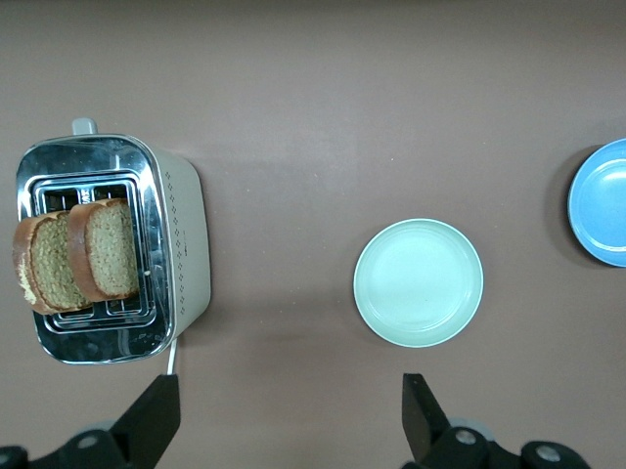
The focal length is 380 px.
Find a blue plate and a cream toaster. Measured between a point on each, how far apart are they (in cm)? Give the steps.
Blue plate: at (602, 204), depth ≈ 58.6 cm
Cream toaster: at (187, 245), depth ≈ 47.1 cm
Gap across the image ≈ 61.0 cm
Depth gap = 58.6 - 47.1 = 11.5 cm
Straight-line distance = √(gap across the image² + depth gap²) = √(61.0² + 11.5²) = 62.1 cm
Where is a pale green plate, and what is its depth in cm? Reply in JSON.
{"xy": [418, 283], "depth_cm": 59.1}
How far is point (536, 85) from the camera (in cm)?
57.9
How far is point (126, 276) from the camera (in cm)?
41.4
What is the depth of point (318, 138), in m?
0.578
